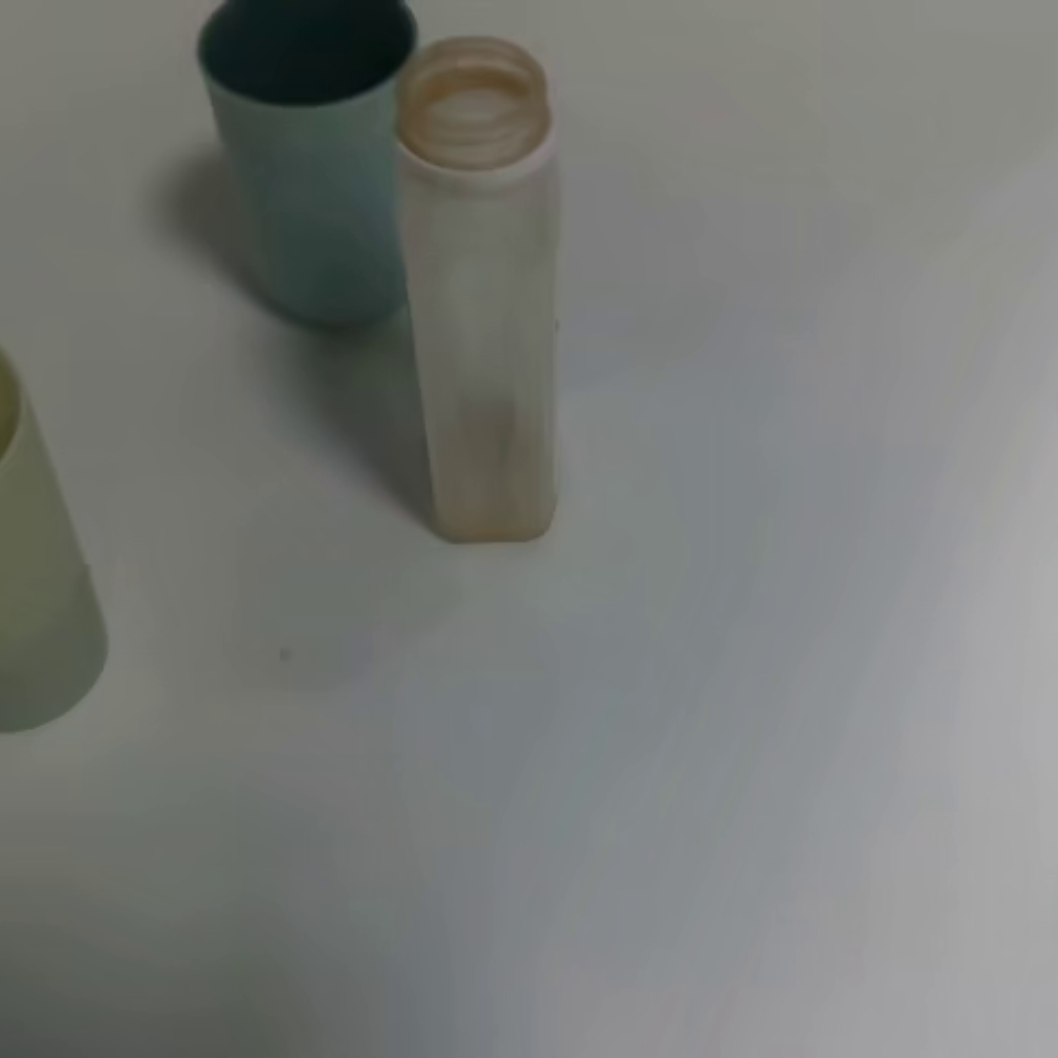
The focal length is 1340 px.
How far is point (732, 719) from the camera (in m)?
0.37
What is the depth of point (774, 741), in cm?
36.9
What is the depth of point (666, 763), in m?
0.36
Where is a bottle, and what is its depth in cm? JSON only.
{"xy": [479, 177], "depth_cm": 30.7}
